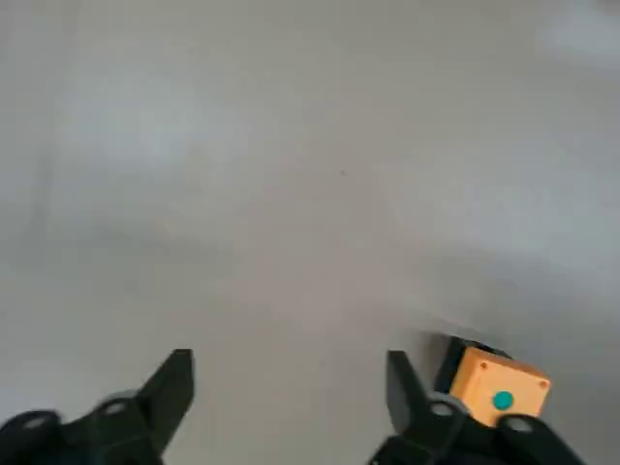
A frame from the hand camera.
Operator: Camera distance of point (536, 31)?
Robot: Point (536, 31) sits about 41.6 cm away.
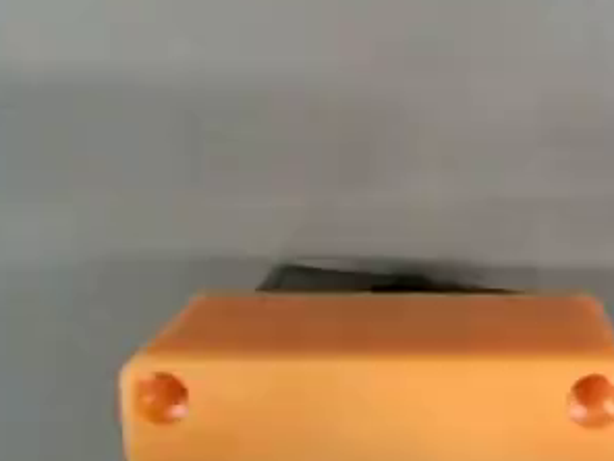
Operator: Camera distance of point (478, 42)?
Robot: Point (478, 42) sits about 18.5 cm away.
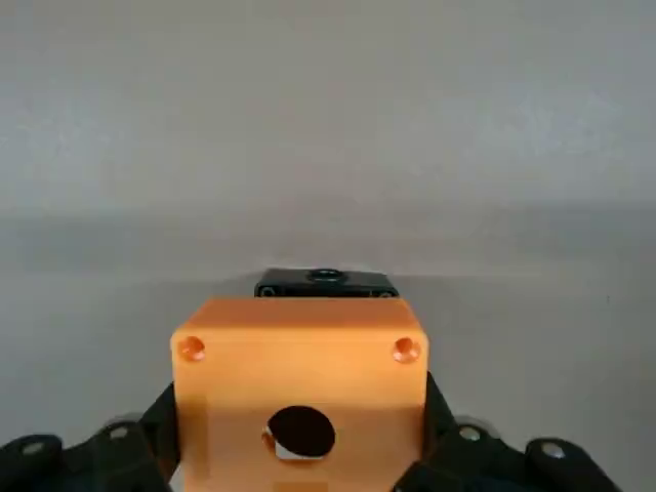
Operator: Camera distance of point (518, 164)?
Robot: Point (518, 164) sits about 21.5 cm away.
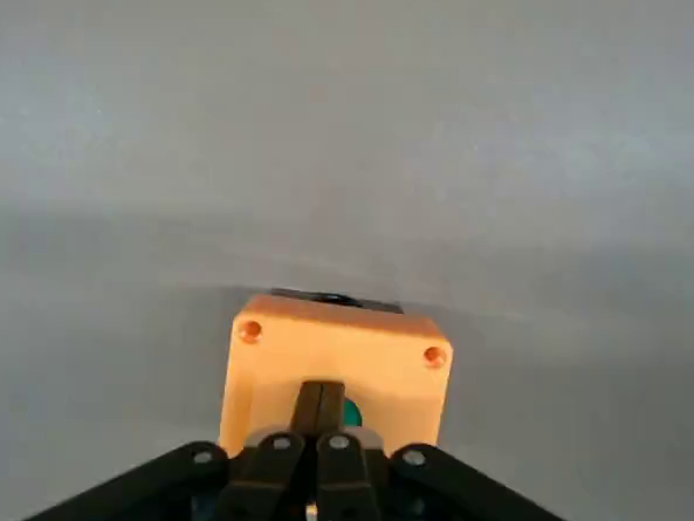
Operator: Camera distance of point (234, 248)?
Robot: Point (234, 248) sits about 23.0 cm away.
